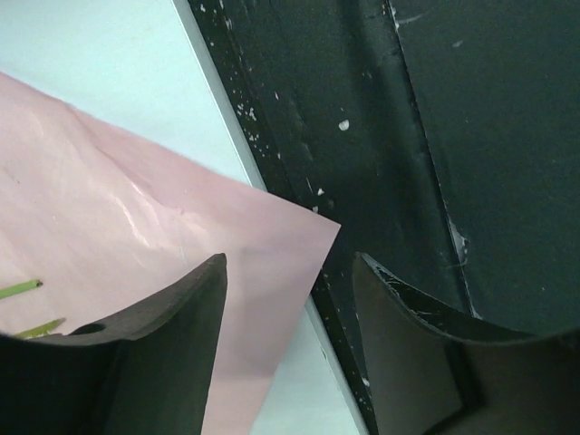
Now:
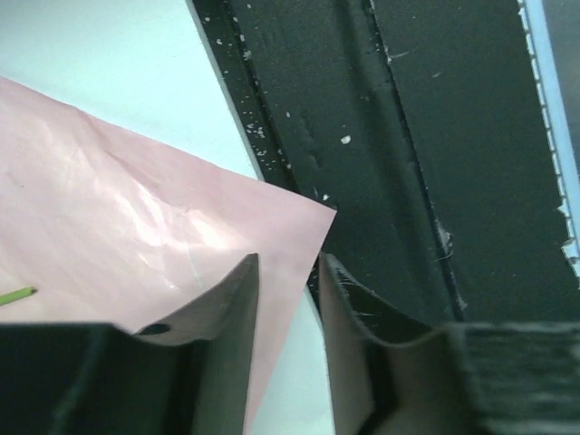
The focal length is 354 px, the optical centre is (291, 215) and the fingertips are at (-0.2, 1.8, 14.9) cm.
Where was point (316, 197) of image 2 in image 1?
[311, 193]
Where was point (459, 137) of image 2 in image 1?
[483, 123]
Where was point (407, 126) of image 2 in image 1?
[417, 109]
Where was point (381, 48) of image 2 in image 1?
[388, 11]
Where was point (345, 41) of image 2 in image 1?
[343, 2]
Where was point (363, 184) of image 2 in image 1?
[364, 178]
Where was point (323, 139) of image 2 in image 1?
[316, 124]
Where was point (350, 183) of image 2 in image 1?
[348, 176]
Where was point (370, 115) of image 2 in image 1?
[372, 96]
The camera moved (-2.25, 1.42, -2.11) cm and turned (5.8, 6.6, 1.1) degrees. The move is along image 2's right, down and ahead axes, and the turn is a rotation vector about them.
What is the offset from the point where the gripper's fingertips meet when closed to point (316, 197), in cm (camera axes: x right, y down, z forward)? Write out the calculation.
Same point in image 1: (311, 193)
Lens distortion: small
Corrected for the turn = (311, 193) rotated by (-5.8, -6.6, -1.1) degrees = (270, 229)
Disparity in x = 270 − 316 = -46 px
Pixels from centre = 270 − 291 = -21 px
Depth = (focal length × move right − pixels from centre × move ahead) ÷ disparity = (354 × (-2.25) − (-21) × (-2.11)) ÷ (-46) = (-796.5 − 44.31) ÷ (-46) = -840.81 ÷ (-46) = 18.3 cm
Right of the camera = (x − centre x) × depth ÷ focal length = (316 − 291) × 18.3 ÷ 354 = 1.3 cm
Down from the camera = (y − centre y) × depth ÷ focal length = (197 − 215) × 18.3 ÷ 354 = -0.9 cm
From the fingertips = (right, down, depth) − fingertips = (1.3, -0.9, 18.3) − (-0.2, 1.8, 14.9) = (1.5, -2.7, 3.4) cm
Between the fingers? no
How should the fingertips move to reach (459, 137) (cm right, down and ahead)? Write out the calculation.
Same point in image 1: (483, 123)
Lens distortion: small
Corrected for the turn = (483, 123) rotated by (-5.8, -6.6, -1.1) degrees = (429, 161)
Disparity in x = 429 − 459 = -30 px
Pixels from centre = 429 − 291 = 138 px
Depth = (focal length × move right − pixels from centre × move ahead) ÷ disparity = (354 × (-2.25) − 138 × (-2.11)) ÷ (-30) = (-796.5 − (-291.18)) ÷ (-30) = -505.32 ÷ (-30) = 16.8 cm
Right of the camera = (x − centre x) × depth ÷ focal length = (459 − 291) × 16.8 ÷ 354 = 8.0 cm
Down from the camera = (y − centre y) × depth ÷ focal length = (137 − 215) × 16.8 ÷ 354 = -3.7 cm
From the fingertips = (right, down, depth) − fingertips = (8.0, -3.7, 16.8) − (-0.2, 1.8, 14.9) = (8.2, -5.5, 1.9) cm
Between the fingers? no
